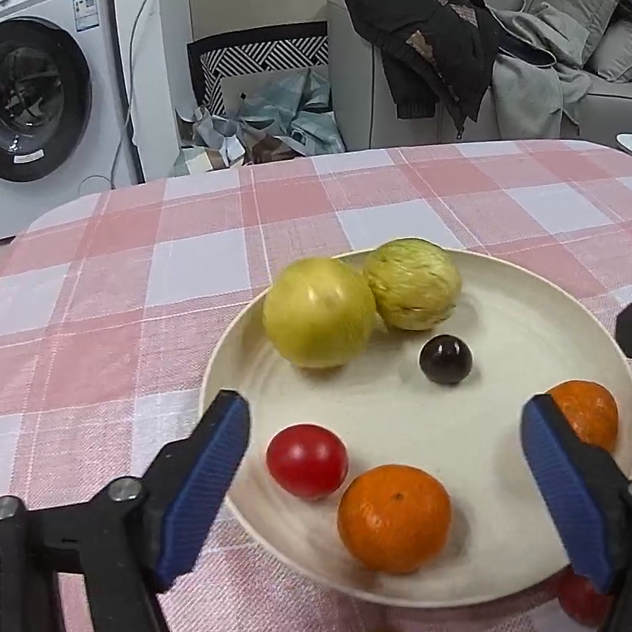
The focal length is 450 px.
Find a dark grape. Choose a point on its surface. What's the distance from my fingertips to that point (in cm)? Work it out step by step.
Where the fingertips would meet: at (383, 395), depth ≈ 13.1 cm
Dark grape: at (445, 359), depth ≈ 20.5 cm
Ahead = object depth − fingertip depth = 20.5 − 13.1 = 7.4 cm
Right of the fingertips ≈ 2.8 cm
Down from the fingertips ≈ 0.3 cm
Distance = √(ahead² + right² + down²) = √(7.4² + 2.8² + 0.3²) = 7.9 cm
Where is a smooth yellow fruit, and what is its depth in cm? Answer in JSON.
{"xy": [317, 309], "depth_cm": 18.9}
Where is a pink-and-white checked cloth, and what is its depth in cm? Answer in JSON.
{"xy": [116, 331], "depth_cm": 24.0}
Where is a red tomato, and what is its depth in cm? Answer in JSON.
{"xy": [305, 458], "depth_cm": 15.3}
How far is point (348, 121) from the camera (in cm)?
136.3
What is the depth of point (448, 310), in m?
0.22
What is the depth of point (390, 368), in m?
0.22
